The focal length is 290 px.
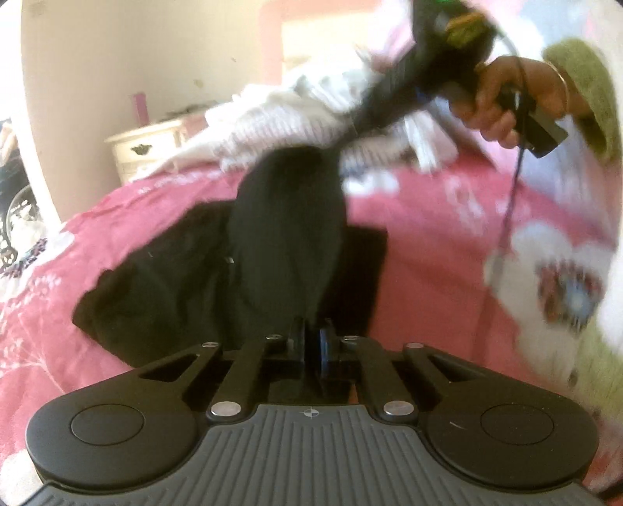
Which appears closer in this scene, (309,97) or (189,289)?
(189,289)

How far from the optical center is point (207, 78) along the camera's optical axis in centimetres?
111.4

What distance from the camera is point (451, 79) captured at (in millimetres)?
183

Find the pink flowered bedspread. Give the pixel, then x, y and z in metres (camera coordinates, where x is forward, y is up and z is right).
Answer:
(428, 241), at (0.292, 0.018, 0.121)

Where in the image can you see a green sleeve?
(584, 90)

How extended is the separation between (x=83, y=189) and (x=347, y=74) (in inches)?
49.12

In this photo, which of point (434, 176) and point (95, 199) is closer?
point (434, 176)

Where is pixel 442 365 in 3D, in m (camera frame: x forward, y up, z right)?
(0.082, -0.034, 0.041)

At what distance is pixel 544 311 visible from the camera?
0.721 ft

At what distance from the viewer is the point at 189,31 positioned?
969 millimetres

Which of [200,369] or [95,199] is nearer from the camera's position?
[200,369]

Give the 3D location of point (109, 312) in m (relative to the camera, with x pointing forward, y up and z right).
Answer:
(0.218, -0.050, -0.188)

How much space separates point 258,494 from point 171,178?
57.8cm

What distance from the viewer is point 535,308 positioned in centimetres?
22.3

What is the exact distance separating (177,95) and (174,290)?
1364mm

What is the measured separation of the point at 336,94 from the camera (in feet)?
1.69

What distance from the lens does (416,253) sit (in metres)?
0.28

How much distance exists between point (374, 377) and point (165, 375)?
6.3 cm

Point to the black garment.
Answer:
[273,249]

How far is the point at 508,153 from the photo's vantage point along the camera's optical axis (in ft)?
1.25
